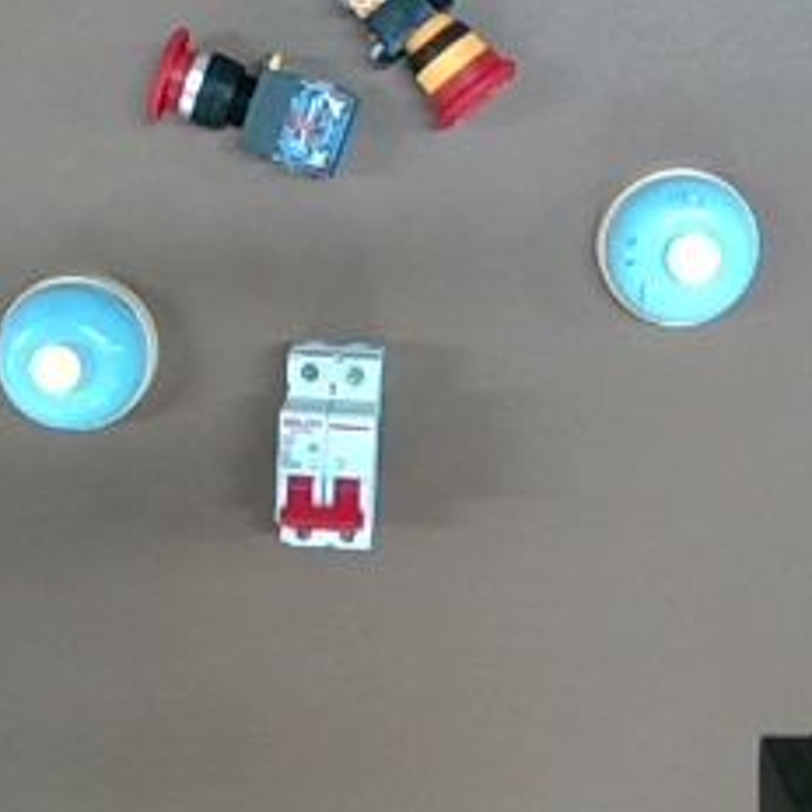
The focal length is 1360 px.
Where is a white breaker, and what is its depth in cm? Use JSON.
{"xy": [327, 425], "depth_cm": 50.3}
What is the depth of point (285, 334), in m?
0.562
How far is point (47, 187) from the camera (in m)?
0.552
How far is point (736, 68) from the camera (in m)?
0.547
